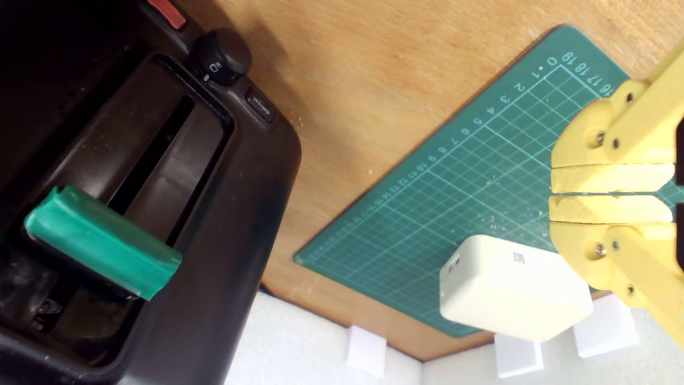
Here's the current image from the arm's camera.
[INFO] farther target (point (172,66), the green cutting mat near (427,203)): green cutting mat near (427,203)
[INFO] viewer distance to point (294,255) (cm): 58.9
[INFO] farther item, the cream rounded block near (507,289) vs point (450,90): cream rounded block near (507,289)
